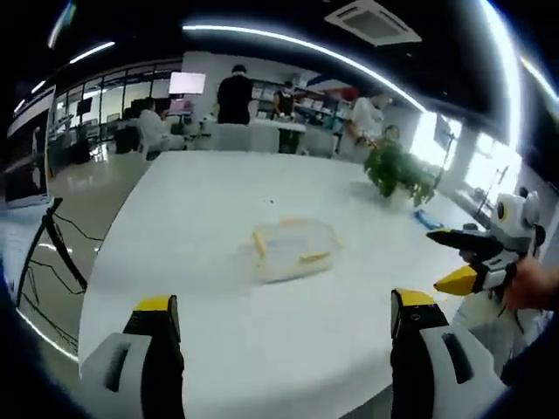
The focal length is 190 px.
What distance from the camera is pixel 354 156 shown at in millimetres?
1503

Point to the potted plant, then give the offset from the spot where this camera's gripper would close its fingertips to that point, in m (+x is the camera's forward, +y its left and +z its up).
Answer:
(397, 174), offset (0.552, -0.484, 0.202)

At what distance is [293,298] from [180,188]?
51.9cm

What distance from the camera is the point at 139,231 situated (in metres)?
0.363

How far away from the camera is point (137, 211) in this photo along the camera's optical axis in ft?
1.383

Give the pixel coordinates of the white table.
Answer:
(201, 209)

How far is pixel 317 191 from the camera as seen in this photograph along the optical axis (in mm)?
756

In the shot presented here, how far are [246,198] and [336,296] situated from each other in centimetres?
41.1

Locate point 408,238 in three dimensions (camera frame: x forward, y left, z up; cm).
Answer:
(56.6, -45.2, -10.7)

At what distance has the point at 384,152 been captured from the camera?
0.713 meters

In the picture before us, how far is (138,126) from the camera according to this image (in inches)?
59.21

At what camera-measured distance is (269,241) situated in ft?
1.437

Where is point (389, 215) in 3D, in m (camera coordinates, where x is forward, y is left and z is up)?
(0.704, -0.445, -0.024)

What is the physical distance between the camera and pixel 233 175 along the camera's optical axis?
2.455 ft

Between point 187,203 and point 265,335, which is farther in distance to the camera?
point 187,203

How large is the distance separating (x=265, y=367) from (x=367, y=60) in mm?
4790

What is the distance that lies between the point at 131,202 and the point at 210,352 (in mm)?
515

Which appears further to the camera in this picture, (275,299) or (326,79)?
(326,79)
